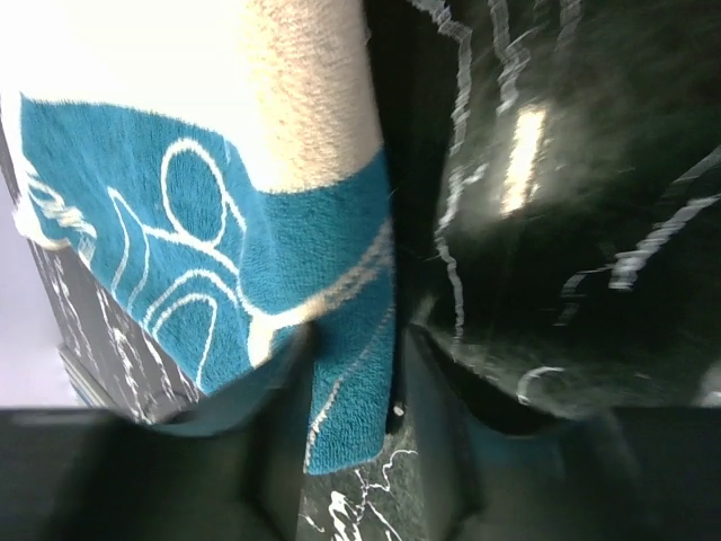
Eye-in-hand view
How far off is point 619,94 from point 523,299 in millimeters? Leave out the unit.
57
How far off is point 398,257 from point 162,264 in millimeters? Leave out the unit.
134
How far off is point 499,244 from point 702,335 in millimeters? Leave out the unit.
52
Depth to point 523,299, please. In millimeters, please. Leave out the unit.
127
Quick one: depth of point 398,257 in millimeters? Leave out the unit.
152
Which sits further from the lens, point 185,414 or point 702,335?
point 702,335
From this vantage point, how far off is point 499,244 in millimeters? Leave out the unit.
125
